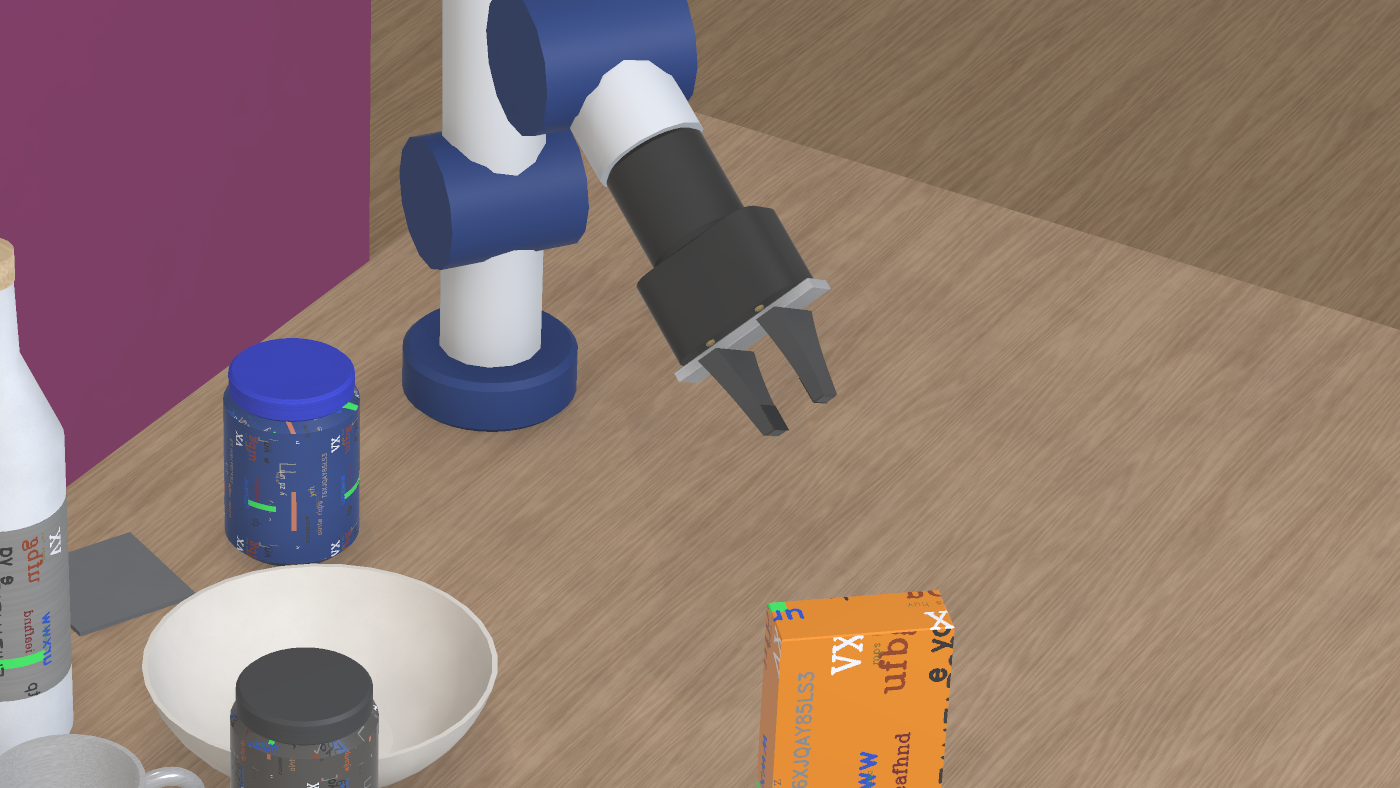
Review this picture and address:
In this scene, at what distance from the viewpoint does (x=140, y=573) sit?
281.1cm

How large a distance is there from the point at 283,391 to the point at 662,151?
311 mm

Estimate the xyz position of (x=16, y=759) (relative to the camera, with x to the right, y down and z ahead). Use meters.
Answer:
(-0.358, 0.191, 2.532)

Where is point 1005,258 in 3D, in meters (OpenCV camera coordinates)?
(0.200, -0.089, 3.175)

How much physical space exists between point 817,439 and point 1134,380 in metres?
0.218

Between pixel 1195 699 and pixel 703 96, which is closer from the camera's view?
pixel 1195 699

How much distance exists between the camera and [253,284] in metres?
4.028

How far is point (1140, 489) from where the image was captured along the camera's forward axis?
293.9cm

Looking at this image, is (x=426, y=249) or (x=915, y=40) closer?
(x=426, y=249)

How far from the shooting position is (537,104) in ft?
8.568

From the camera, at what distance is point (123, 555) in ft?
9.272

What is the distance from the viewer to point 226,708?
2.689 m

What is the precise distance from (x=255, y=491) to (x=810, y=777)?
0.427 metres

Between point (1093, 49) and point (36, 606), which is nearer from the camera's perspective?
point (36, 606)

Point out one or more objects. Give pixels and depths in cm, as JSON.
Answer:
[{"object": "bowl", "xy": [339, 612], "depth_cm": 273.2}]

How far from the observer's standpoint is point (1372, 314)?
473.8 centimetres

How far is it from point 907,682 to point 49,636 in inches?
18.58

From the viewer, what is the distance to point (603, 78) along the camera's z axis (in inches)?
102.64
